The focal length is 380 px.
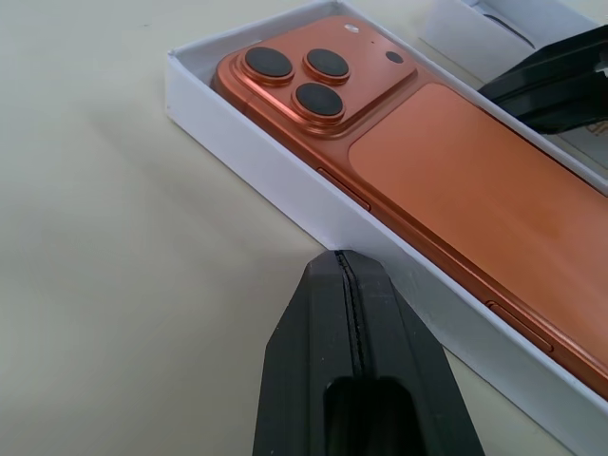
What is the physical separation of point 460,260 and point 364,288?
0.03 metres

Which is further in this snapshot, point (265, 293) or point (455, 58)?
point (455, 58)

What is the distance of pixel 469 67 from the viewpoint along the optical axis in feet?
0.66

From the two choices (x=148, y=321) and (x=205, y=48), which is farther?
(x=205, y=48)

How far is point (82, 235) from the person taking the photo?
8.8 cm

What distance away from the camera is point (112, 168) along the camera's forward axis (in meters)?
0.10

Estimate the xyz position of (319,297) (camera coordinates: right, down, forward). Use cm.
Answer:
(0.3, 1.3, 7.0)

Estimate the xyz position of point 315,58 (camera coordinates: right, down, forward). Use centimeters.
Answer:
(0.4, -5.2, 11.4)

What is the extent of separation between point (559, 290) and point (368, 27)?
11.2 cm

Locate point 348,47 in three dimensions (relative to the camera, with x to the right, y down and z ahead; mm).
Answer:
(15, -62, 128)

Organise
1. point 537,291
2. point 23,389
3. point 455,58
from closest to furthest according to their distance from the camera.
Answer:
point 23,389, point 537,291, point 455,58

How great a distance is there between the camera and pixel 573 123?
0.459ft

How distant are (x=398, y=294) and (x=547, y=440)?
60 millimetres

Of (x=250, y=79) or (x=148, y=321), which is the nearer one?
(x=148, y=321)

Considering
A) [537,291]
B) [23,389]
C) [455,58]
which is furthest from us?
[455,58]

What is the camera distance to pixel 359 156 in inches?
3.99

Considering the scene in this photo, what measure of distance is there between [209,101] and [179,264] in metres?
0.04

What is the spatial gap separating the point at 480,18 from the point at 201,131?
17.4cm

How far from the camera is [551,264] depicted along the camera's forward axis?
0.10 meters

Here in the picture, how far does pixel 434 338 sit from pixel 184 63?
95mm

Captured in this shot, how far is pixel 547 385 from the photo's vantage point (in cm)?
8.5

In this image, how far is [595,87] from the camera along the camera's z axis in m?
0.13

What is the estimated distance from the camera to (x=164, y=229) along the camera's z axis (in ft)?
0.31
